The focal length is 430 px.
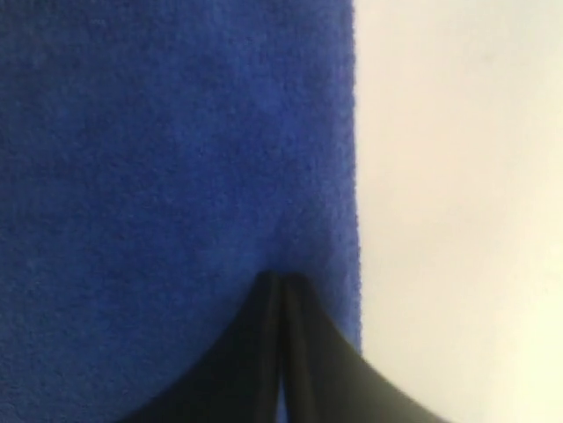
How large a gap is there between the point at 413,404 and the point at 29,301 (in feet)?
0.316

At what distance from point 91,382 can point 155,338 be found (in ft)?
0.070

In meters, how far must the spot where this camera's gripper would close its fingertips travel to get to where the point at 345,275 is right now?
0.021

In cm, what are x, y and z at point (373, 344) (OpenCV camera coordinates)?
(2.8, 4.6, 13.2)

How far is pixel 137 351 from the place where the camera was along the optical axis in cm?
11.9

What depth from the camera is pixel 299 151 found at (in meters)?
0.110

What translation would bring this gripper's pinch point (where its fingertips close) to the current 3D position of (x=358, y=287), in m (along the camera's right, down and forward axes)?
(0.023, -0.005, 0.005)

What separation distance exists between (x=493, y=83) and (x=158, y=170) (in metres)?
0.087

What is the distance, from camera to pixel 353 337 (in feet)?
0.417

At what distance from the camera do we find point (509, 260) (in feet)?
0.420

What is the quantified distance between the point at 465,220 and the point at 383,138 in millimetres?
35

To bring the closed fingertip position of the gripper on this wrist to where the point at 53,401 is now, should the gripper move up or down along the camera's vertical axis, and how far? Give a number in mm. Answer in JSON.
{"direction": "down", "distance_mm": 25}

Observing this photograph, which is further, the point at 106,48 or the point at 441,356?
the point at 441,356

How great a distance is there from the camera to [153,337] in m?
0.118

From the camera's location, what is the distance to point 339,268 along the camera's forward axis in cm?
12.0

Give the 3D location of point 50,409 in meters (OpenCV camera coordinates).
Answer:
(-0.063, 0.059, 0.120)

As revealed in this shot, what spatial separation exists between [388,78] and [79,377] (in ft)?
0.371

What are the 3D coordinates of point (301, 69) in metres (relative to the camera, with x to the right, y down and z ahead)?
(0.005, -0.030, 0.105)

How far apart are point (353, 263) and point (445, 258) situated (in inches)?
1.08

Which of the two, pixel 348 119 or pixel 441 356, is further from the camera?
pixel 441 356

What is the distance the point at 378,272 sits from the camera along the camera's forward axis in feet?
0.409

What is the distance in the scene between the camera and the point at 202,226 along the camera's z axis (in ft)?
0.370

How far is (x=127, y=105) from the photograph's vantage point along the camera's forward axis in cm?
10.4

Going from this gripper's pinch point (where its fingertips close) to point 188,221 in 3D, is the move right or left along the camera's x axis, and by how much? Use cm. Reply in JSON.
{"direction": "left", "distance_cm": 2.3}

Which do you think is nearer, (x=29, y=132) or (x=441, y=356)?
(x=29, y=132)
